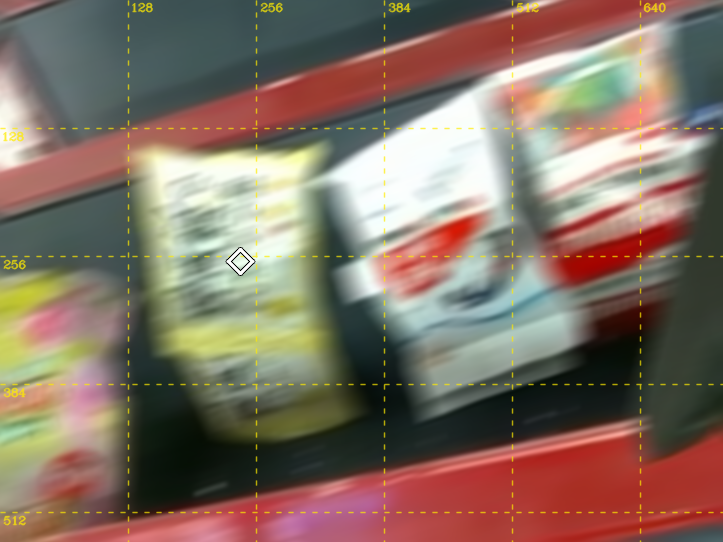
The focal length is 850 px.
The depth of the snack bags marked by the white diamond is 67 centimetres.
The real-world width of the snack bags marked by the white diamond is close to 13 centimetres.
